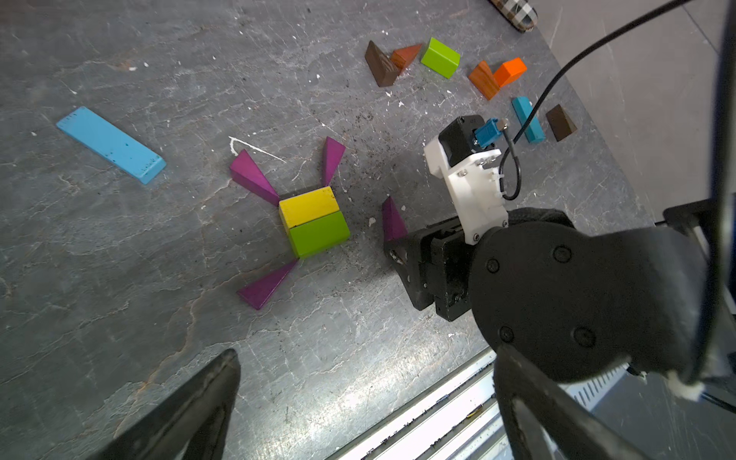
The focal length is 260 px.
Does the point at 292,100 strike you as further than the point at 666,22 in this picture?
No

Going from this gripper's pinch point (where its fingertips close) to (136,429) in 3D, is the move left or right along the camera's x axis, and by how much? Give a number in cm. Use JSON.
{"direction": "left", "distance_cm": 5.2}

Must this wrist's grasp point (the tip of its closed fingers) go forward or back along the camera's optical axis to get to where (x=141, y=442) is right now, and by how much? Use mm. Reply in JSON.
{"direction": "back", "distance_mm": 39}

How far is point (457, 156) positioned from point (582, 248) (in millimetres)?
116

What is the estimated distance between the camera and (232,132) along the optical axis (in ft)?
1.001

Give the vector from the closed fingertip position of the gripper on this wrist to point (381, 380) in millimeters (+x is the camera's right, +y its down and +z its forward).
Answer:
(15, 111, 180)

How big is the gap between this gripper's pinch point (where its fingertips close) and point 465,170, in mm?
158

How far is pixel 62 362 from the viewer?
0.672 feet

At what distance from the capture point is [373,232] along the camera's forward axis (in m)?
0.325

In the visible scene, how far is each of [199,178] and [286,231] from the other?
109mm

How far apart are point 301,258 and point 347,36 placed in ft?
1.144

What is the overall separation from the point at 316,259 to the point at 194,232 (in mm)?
126

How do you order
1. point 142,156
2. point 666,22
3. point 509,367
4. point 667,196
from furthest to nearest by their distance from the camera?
point 667,196, point 666,22, point 142,156, point 509,367

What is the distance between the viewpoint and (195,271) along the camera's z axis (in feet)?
0.825

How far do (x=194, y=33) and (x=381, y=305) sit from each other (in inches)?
15.60

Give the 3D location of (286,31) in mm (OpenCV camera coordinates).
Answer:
(-118, -259, 376)

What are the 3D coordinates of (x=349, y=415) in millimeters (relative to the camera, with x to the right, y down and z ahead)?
(-17, 183, 256)

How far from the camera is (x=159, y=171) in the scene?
0.265 m

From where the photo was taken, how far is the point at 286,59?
361 mm

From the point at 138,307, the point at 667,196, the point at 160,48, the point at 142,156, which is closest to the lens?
the point at 138,307

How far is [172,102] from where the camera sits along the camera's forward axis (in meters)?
0.293

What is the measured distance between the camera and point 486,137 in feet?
0.634

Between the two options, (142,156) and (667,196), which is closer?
(142,156)

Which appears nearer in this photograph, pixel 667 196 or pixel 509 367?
pixel 509 367

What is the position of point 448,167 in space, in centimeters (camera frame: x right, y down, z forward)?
(6.5, -3.9, 20.6)

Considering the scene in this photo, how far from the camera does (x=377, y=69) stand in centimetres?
39.5

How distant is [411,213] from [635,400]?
420mm
